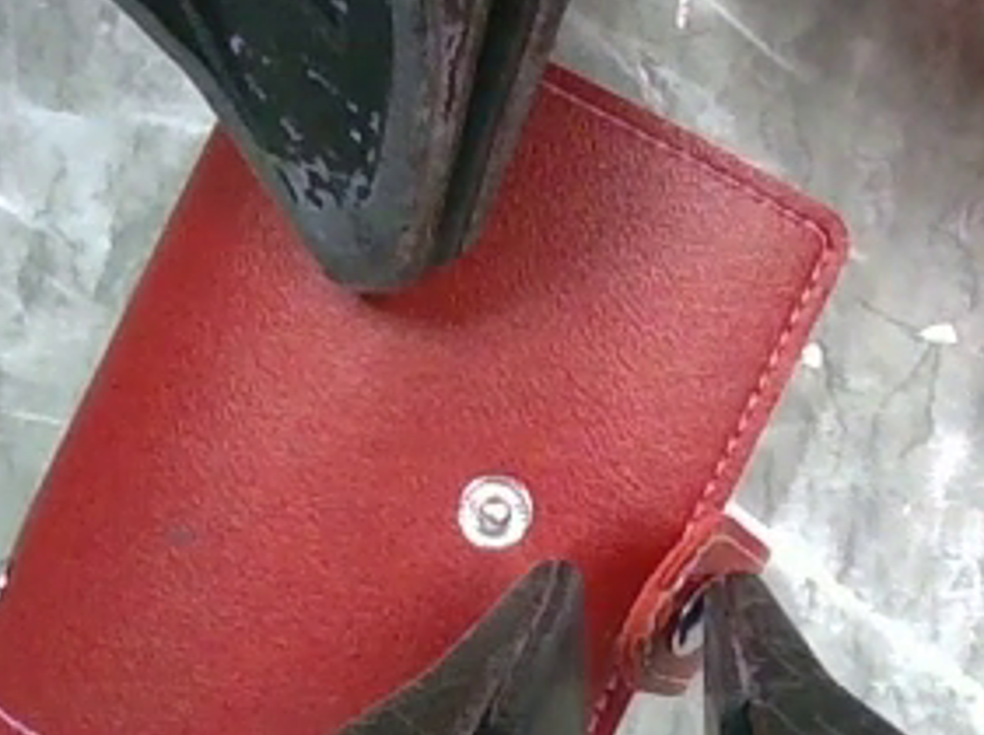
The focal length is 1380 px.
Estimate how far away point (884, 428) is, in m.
0.191
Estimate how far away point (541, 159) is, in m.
0.165
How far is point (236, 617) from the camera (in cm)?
16.3
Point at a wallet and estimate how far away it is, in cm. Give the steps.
Location: (306, 477)
Opposite edges: (118, 334), (683, 605)
Size in pixels = √((683 - 118)² + (605 - 334)²) = 627 px
Actual size ≈ 7.5 cm
Distance = focal length × actual size / size in pixels = 1380 × 7.5 / 627 = 16.5 cm
